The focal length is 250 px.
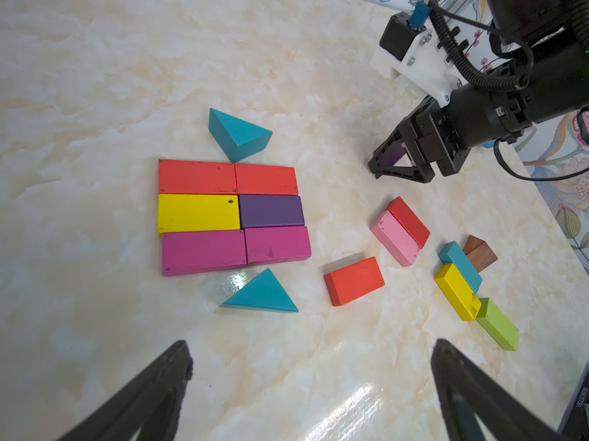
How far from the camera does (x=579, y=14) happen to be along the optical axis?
0.139m

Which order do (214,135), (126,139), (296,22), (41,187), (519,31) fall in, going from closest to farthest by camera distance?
(519,31), (41,187), (126,139), (214,135), (296,22)

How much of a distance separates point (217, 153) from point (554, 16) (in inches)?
10.64

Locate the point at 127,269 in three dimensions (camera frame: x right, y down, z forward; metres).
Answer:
(-0.119, 0.033, 0.190)

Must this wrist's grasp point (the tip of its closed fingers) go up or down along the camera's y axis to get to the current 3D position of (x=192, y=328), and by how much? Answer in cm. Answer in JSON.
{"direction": "down", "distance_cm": 2.7}

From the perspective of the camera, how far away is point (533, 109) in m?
0.176

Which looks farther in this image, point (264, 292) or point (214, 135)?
point (214, 135)

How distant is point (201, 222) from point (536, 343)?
0.473 meters

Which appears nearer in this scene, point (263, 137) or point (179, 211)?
point (179, 211)

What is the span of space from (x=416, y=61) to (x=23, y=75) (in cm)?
32.4

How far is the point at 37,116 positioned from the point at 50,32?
0.081 meters

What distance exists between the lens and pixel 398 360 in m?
0.246

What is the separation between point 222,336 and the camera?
0.198 meters

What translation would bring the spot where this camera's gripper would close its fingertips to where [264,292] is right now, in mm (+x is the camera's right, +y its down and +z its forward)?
(-29, 2, 94)

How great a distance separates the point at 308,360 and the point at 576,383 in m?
0.442

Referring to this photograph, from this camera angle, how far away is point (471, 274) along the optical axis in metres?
0.307

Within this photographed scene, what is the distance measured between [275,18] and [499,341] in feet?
1.665

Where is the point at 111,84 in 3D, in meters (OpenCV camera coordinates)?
(-0.160, -0.113, 0.229)

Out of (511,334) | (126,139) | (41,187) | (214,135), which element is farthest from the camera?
(511,334)

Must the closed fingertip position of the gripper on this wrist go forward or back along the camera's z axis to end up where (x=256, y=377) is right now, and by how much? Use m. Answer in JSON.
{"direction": "forward", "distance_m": 0.101}

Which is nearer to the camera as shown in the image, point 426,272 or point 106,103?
point 106,103

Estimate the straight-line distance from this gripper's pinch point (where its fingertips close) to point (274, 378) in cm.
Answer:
12.8

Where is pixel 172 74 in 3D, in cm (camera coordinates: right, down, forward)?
(-12.1, -13.8, 25.5)

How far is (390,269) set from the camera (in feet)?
0.919

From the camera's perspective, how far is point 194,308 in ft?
0.645

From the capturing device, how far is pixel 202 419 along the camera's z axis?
178mm

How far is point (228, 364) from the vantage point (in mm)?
193
